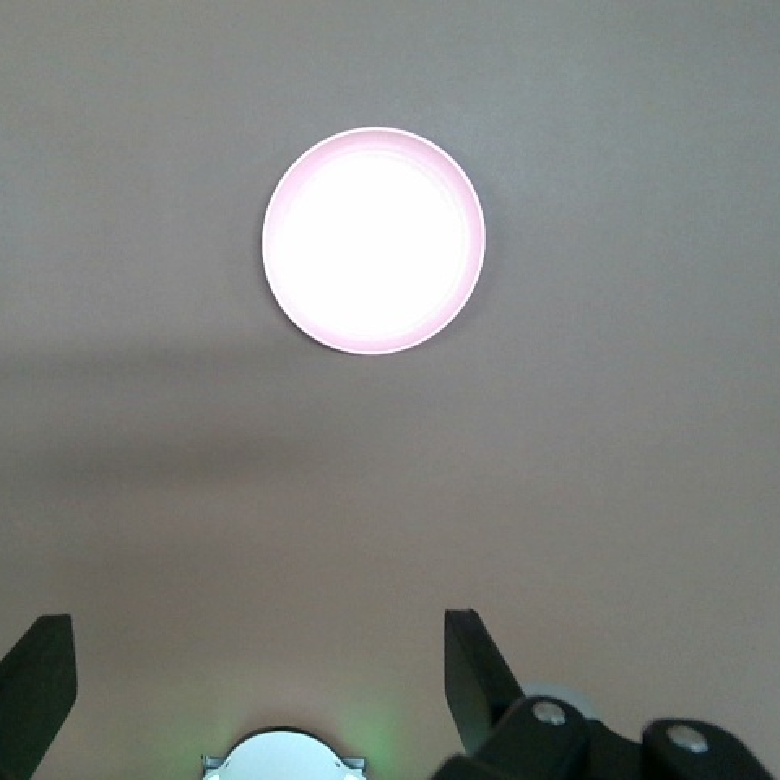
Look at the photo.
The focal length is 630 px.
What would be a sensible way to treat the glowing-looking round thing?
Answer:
Gently, checking first whether it's hot.
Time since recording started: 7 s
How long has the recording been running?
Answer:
The recording has been running for 7 seconds.
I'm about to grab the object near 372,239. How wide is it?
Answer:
The real-world width of the object near 372,239 is close to 19.8 centimetres.
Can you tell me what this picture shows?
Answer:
A bright, round white shape with a pinkish rim stands out against a plain grey-brown surface, with dark gripper fingers and a pale, rounded object along the bottom edge.
